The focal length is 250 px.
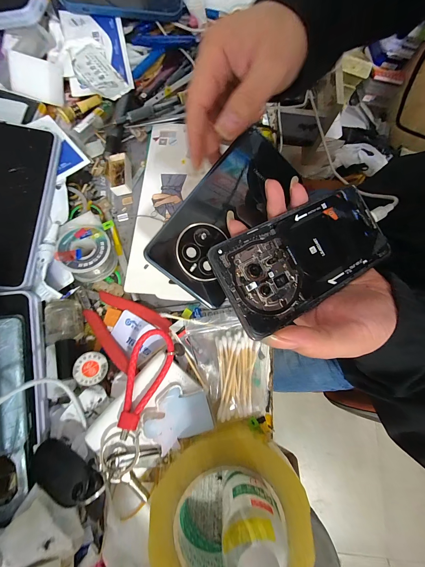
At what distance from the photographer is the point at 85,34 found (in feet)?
1.106

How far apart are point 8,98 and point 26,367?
1.075ft

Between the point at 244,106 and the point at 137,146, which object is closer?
the point at 244,106

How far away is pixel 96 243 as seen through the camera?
261 millimetres

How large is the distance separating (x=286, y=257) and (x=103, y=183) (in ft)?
0.844

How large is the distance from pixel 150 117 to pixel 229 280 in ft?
0.922

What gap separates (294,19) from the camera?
0.582ft

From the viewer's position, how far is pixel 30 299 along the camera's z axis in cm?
23.9

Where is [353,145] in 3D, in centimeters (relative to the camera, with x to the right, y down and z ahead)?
(47.2, -46.1, 82.6)

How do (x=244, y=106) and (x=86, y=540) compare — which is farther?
(x=86, y=540)

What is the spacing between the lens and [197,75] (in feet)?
0.600

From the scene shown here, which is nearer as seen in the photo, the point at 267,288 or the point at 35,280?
the point at 267,288

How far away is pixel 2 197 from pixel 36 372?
19.4 centimetres

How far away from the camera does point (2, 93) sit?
307 millimetres

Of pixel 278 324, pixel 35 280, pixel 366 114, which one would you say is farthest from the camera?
pixel 366 114

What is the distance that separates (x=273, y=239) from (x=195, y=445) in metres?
0.181

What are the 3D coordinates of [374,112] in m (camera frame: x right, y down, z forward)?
(0.598, -0.631, 0.908)

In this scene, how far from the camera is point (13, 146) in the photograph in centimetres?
27.7

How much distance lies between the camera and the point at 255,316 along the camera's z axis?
6.93 inches

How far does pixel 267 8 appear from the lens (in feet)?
0.582

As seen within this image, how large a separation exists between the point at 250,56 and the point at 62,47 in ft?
1.017

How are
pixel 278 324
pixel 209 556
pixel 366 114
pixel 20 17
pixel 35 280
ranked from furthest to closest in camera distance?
pixel 366 114 → pixel 20 17 → pixel 35 280 → pixel 209 556 → pixel 278 324

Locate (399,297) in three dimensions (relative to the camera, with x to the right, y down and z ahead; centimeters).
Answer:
(14.7, 1.1, 19.4)
